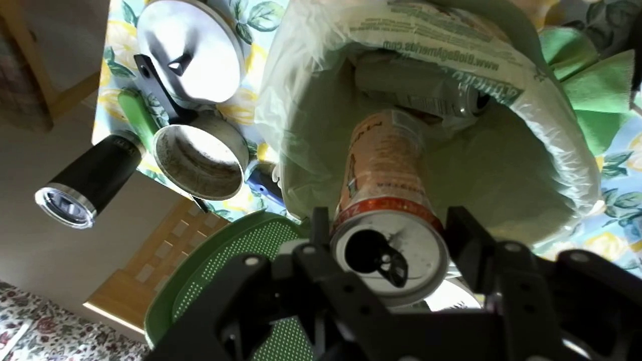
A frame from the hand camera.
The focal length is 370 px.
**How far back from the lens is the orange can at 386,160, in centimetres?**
19 centimetres.

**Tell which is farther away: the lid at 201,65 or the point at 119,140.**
The point at 119,140.

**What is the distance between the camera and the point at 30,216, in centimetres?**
138 centimetres.

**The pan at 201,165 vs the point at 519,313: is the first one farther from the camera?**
Yes.

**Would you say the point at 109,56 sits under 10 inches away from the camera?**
No.

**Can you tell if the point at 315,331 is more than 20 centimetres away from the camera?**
No.

